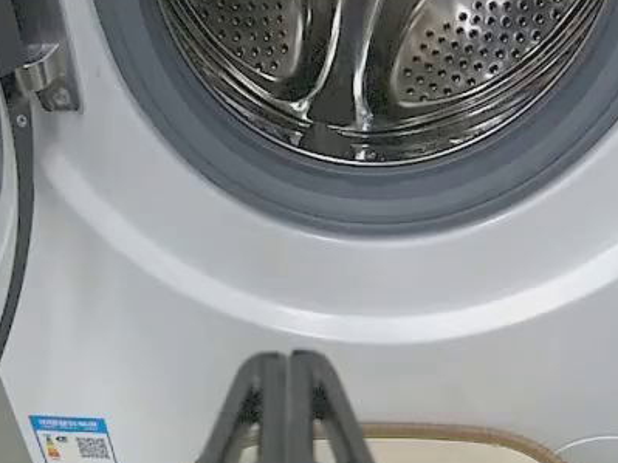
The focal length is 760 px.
Measured in 3D, the distance from the spot at (171, 174) to the spot at (346, 294) is 150 millimeters.
Looking through the camera, the spot at (494, 177) is about 498 millimeters away.
Along the camera's viewing axis, the spot at (171, 174) is 521 millimeters out.
The spot at (109, 228) sits 532 millimeters from the camera.
The scene depth at the spot at (81, 276) is 547 millimeters.
